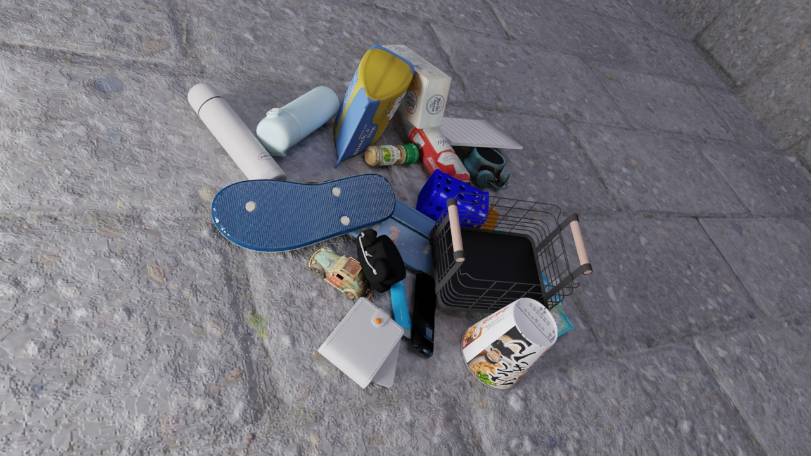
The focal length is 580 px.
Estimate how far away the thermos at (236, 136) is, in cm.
96.9
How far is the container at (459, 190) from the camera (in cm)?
110.3
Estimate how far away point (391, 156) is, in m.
1.120
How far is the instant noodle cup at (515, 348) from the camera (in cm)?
94.0
